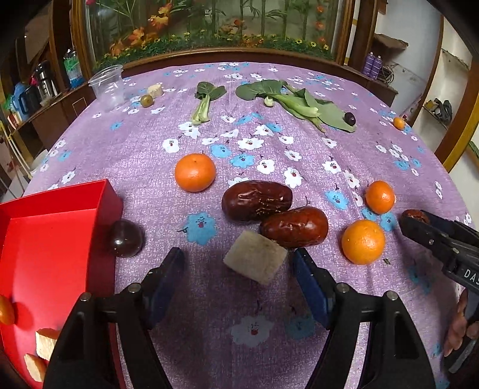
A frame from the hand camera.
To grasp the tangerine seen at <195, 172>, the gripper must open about 0.034 m.
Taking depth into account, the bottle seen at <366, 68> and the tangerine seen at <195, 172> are 1.581 m apart.
